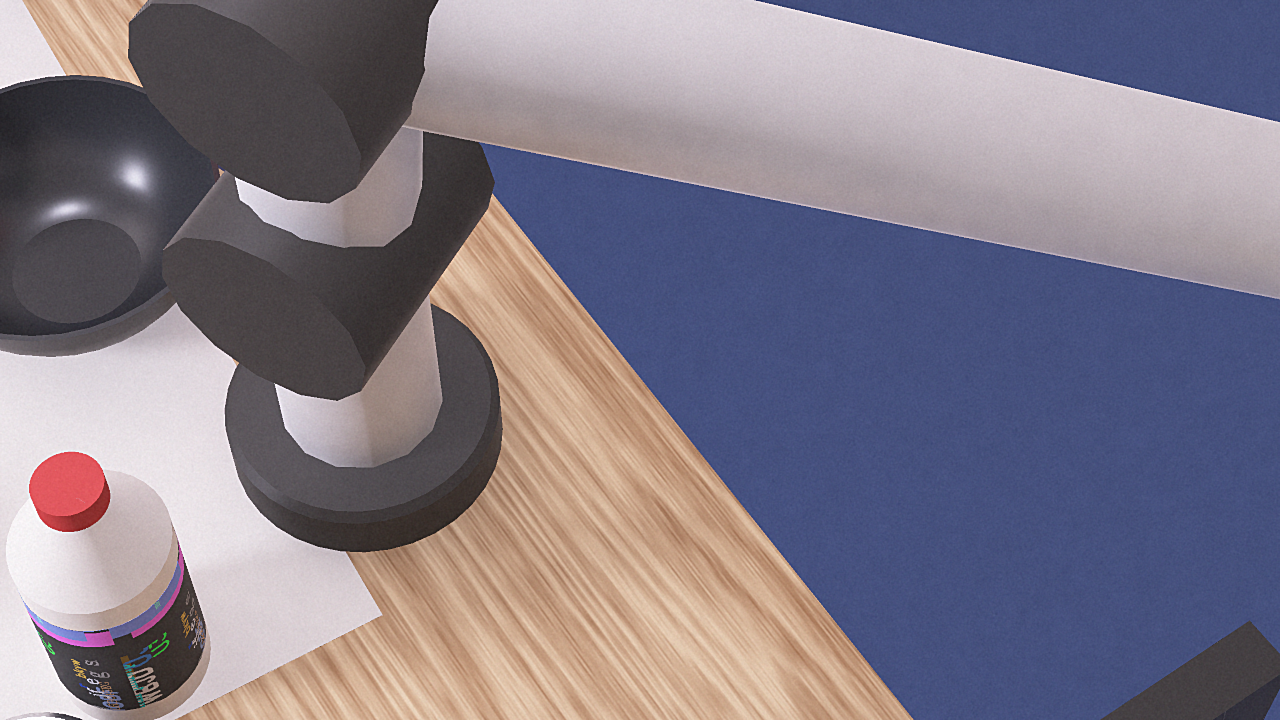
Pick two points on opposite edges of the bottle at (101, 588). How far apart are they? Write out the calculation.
Actual size ≈ 6.7 cm
Opposite edges: (32, 619), (181, 553)
Apparent size = sqrt((181 - 32)^2 + (619 - 553)^2) = 163 px
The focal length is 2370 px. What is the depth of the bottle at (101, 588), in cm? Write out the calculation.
Depth = focal length * actual size / apparent size = 2370 * 6.7 / 163 = 97.4 cm
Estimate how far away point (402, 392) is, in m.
1.053
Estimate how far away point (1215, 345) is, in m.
2.254
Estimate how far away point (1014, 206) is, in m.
0.958
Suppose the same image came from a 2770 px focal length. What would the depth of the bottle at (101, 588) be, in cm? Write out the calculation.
Depth = focal length * actual size / apparent size = 2770 * 6.7 / 163 = 113.9 cm
